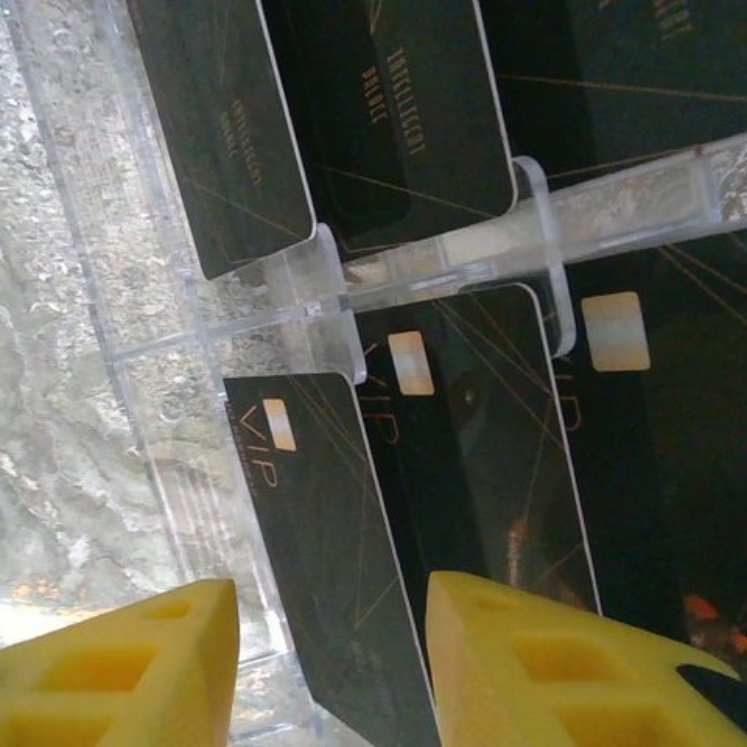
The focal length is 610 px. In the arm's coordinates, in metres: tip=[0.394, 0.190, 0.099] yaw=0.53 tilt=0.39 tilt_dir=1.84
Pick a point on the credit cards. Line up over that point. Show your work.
Credit cards: at (419, 126)
Going straight down, the gripper lands at: (319, 546)
Gap right in the image ≈ 0.014 m
Gap up in the image ≈ 0.071 m
Image right, in the arm's axes = (cos(yaw), sin(yaw)) = (cos(0.53), sin(0.53)) = (0.863, 0.506)
Image up, in the arm's axes = (-sin(yaw), cos(yaw)) = (-0.506, 0.863)
Move = gap right × image right + gap up × image up = 0.014 × (0.863, 0.506) + 0.071 × (-0.506, 0.863) = (-0.024, 0.068) m
Target = tip + move = (0.394, 0.190) + (-0.024, 0.068) = (0.370, 0.258) m
Distance to move = √((-0.024)² + 0.068²) = 0.072 m
Lined up already (within 0.02 m)? 0.072 ≥ 0.02, so no
